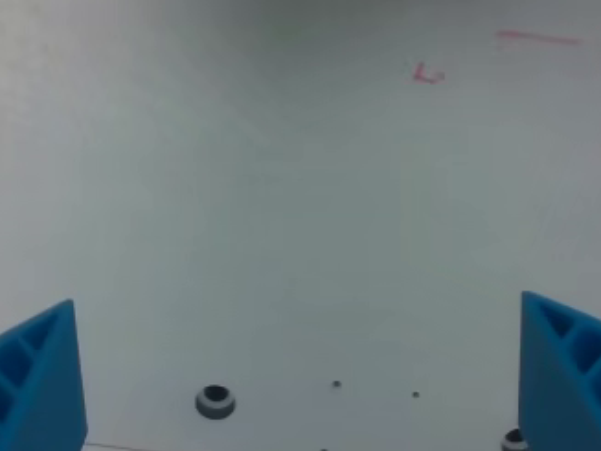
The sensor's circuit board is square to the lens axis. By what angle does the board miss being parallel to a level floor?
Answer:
Around 21°
